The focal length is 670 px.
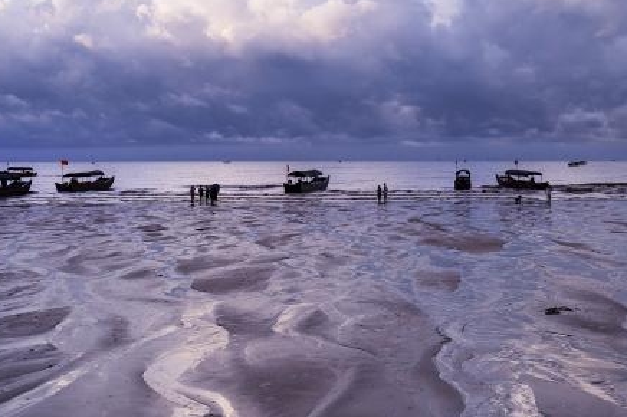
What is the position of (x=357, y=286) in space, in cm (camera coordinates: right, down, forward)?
(161, 273, 2280)

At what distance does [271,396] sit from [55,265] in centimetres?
2021

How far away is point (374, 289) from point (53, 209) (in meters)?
52.3

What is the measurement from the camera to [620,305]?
61.1ft

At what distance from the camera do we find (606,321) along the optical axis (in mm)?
16734

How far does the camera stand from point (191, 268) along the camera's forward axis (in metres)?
28.2

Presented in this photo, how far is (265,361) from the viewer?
14161mm

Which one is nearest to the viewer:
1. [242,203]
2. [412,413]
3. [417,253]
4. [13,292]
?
[412,413]

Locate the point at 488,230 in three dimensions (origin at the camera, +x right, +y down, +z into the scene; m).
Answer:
(11.31, 1.50, 41.42)

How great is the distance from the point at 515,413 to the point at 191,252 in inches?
974

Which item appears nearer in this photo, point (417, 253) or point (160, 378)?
point (160, 378)

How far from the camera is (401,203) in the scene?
2803 inches

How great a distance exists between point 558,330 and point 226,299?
10.2 metres

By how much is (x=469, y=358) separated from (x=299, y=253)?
729 inches

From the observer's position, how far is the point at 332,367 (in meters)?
13.5

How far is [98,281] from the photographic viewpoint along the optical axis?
83.0 ft

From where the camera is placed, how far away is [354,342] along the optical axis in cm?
1534

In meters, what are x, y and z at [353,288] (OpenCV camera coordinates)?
(1.45, 2.75, 22.54)

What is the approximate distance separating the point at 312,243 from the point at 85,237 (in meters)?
14.3

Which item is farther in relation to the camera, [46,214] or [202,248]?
[46,214]

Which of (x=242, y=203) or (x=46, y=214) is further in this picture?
(x=242, y=203)

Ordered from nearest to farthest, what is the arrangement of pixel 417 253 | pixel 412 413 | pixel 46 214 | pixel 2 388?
pixel 412 413
pixel 2 388
pixel 417 253
pixel 46 214

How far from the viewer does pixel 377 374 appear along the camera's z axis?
12851 millimetres
